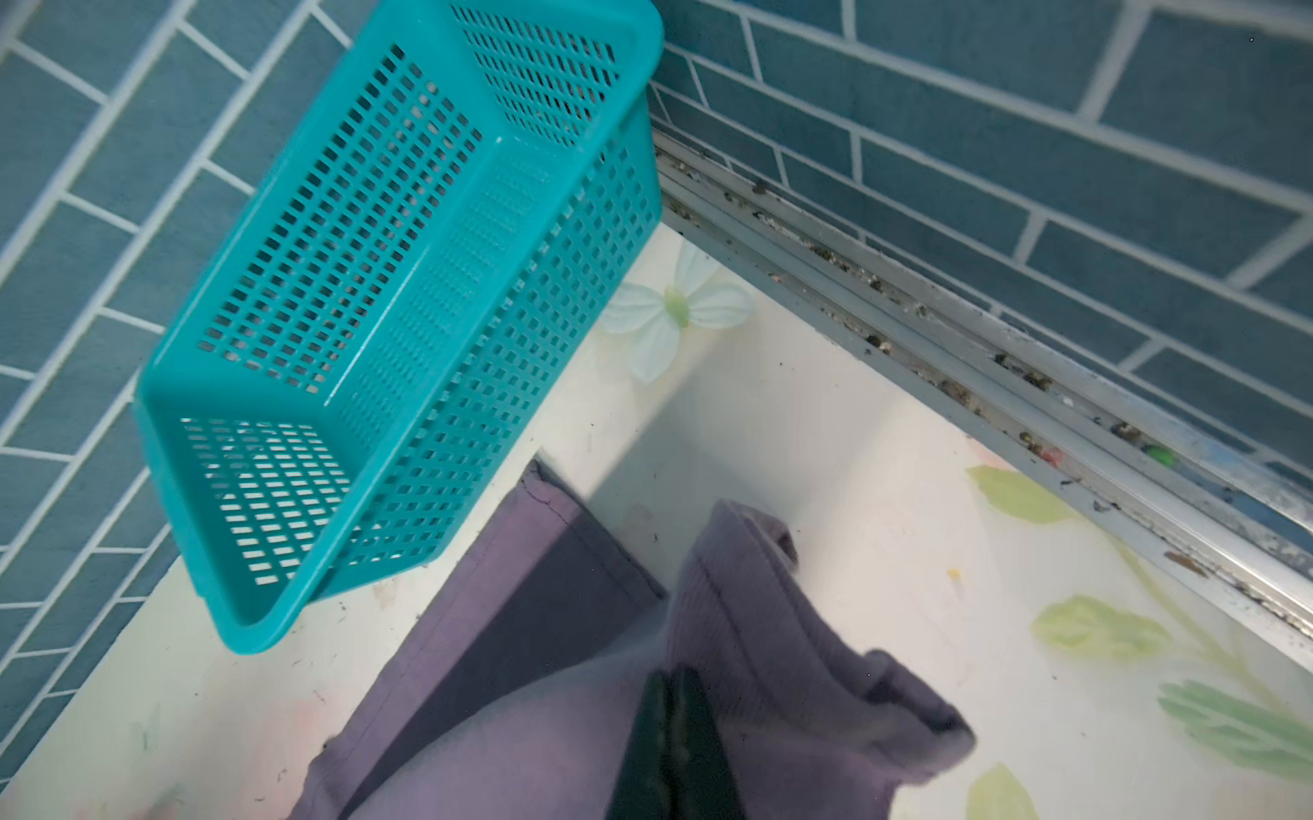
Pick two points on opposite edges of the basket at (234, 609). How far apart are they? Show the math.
True span ≈ 24.3 cm
Opposite edges: (252, 201), (546, 394)
Span in pixels = sqrt((546 - 252)^2 + (394 - 201)^2) = 352 px
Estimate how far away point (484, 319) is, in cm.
20.9
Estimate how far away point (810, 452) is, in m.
0.246
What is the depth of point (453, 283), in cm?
38.0
